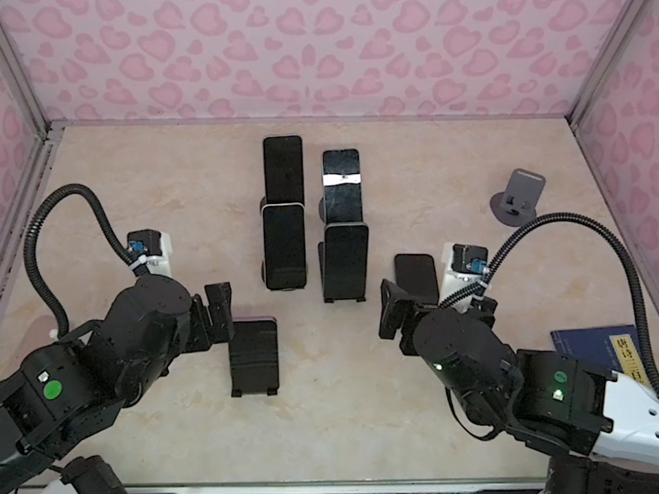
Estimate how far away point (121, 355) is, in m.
0.499
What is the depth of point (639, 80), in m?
1.072
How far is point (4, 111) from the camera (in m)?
1.122
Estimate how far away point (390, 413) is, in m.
0.849
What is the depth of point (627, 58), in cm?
110.0
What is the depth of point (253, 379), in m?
0.835
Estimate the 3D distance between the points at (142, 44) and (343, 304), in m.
0.630
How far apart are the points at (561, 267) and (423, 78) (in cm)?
45.7
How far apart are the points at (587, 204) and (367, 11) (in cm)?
58.3
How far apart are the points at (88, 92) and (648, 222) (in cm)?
114.0
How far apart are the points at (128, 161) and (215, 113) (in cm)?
21.9
